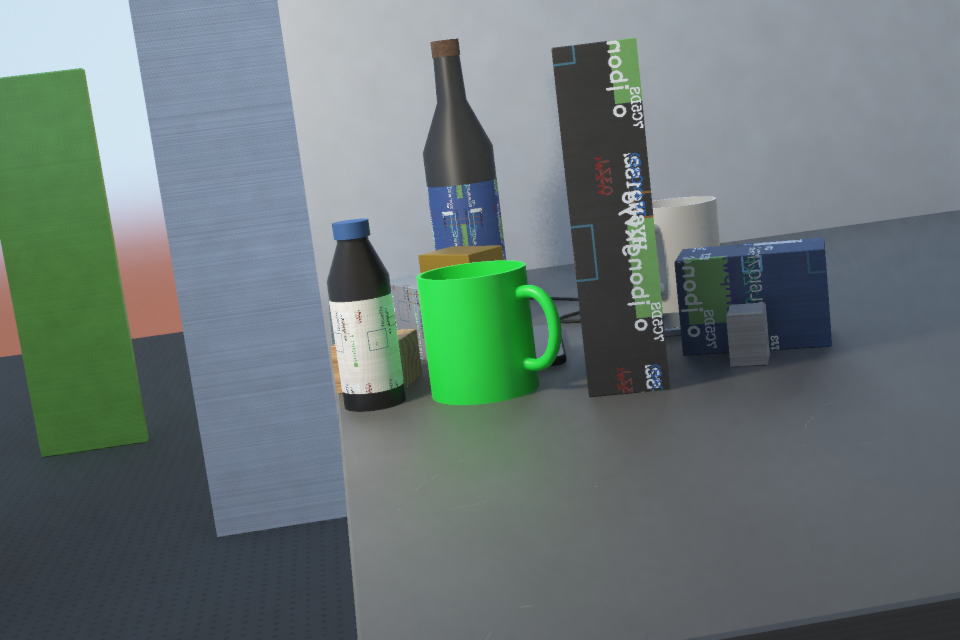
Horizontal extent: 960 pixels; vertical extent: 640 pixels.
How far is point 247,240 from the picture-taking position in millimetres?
2690

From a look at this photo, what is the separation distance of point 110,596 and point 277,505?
1.379 feet

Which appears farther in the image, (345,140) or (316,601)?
(316,601)

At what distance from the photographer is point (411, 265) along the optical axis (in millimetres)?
1695

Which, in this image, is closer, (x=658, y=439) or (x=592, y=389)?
(x=658, y=439)

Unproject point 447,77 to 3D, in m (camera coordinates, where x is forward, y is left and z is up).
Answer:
(1.341, 0.034, 0.256)

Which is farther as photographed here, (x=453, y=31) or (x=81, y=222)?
(x=81, y=222)

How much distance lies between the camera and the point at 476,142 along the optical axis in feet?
4.395

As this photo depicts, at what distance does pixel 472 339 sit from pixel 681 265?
20.2 cm

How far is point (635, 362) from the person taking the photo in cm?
98.9

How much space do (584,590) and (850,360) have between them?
46.9 cm

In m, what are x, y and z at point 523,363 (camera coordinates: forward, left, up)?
(1.027, -0.035, -0.035)

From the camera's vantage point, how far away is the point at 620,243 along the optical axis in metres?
0.972

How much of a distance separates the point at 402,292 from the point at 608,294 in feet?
0.987

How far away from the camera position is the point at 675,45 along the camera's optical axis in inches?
66.65

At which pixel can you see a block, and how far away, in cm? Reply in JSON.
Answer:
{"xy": [748, 335], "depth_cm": 102.7}

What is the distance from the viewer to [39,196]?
3.565m

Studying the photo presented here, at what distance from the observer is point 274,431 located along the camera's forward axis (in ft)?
9.068
